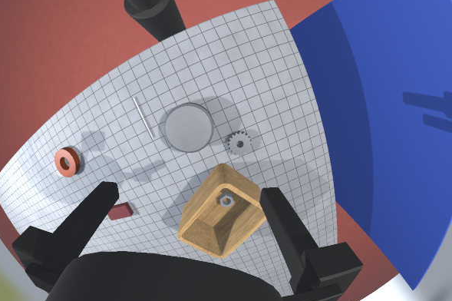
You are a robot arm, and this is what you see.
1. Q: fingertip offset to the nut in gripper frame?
right 5.2 cm, down 13.0 cm and forward 21.5 cm
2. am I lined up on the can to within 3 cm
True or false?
true
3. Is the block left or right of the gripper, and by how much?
left 17.8 cm
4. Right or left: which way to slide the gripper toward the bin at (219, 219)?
right
